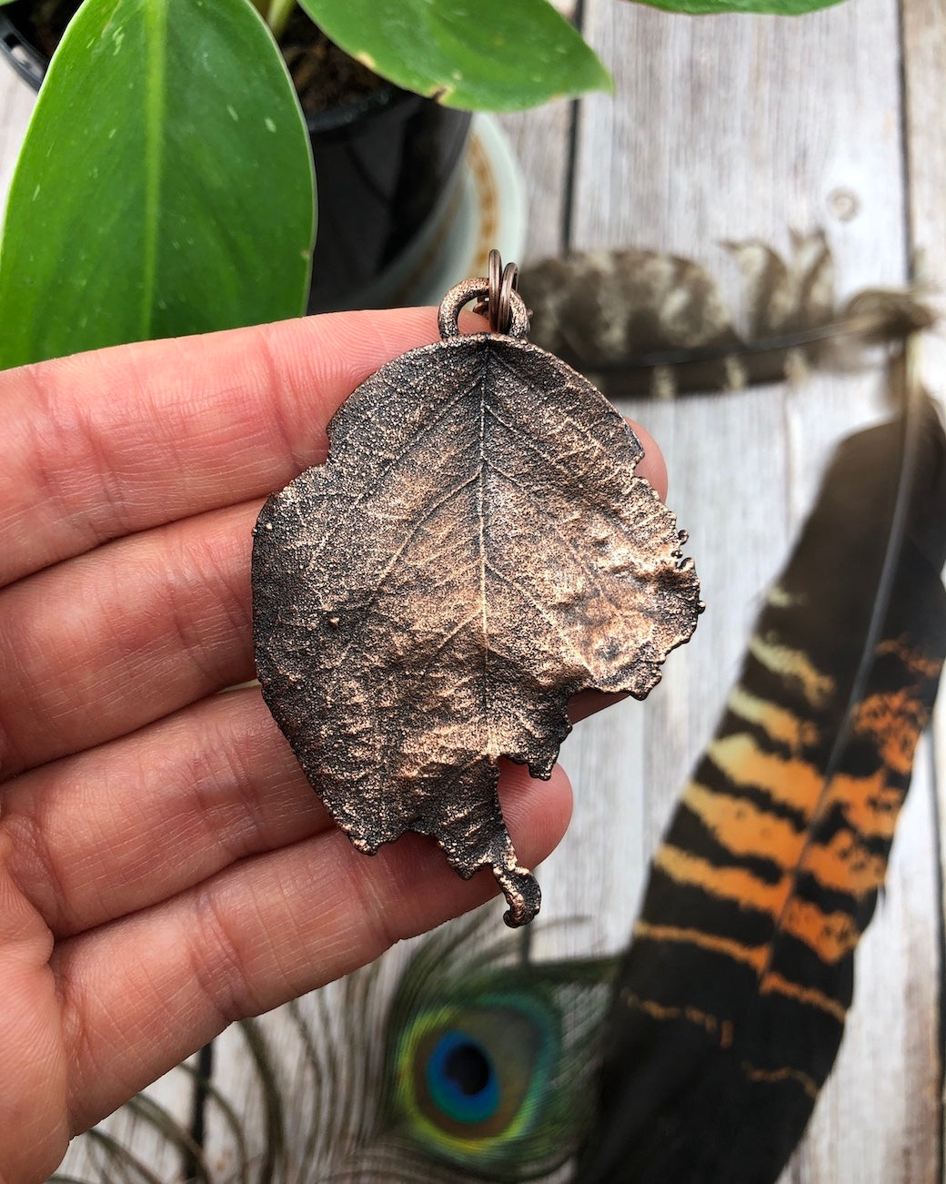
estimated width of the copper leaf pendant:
47 mm
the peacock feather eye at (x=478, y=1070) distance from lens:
220 mm
